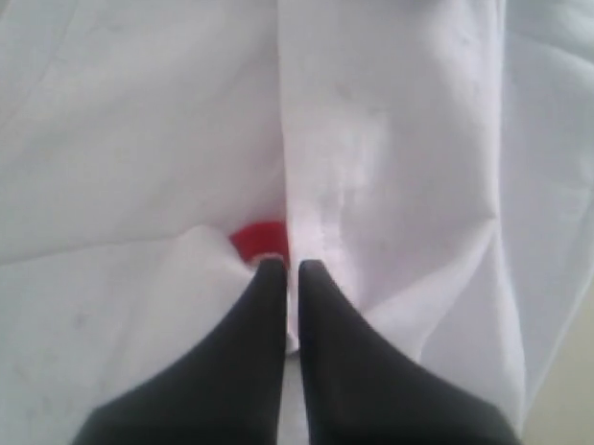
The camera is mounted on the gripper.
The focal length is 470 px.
What's the z-distance of the point at x=243, y=77 from the camera? Answer: 160 millimeters.
Estimate the distance from the camera to the point at x=413, y=195. Answer: 189 millimeters.
Estimate how far from the lens the point at x=232, y=35 is. Answer: 156 millimeters.
